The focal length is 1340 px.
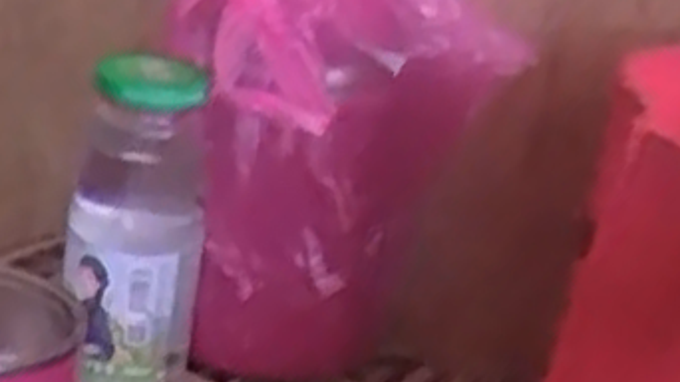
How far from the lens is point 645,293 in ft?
1.355

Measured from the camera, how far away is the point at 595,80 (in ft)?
2.190

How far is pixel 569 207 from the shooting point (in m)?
0.681

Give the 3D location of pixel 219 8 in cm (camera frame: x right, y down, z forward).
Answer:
(-5.5, -8.3, 60.8)

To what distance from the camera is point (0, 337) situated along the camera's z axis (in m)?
0.603

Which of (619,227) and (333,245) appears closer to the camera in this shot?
(619,227)

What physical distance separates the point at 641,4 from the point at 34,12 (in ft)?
1.258

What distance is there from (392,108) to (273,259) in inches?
3.55

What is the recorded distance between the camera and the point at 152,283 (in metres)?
0.580

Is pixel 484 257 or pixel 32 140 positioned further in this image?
pixel 32 140

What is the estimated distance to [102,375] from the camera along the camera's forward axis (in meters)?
0.605

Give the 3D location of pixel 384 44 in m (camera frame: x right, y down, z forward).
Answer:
(0.019, -0.063, 0.582)

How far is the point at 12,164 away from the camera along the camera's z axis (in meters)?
0.897

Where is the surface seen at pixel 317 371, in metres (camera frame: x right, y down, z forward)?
(-0.012, 0.091, 0.681)

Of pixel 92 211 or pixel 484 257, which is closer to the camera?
pixel 92 211

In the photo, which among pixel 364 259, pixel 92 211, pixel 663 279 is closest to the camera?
pixel 663 279

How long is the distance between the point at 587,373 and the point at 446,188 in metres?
0.298

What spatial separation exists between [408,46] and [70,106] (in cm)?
34.7

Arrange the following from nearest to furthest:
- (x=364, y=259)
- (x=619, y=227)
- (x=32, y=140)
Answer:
(x=619, y=227), (x=364, y=259), (x=32, y=140)

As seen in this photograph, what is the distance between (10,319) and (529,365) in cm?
26.6

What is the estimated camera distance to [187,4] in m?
0.628

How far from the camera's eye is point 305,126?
0.576 metres

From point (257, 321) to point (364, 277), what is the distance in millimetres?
66
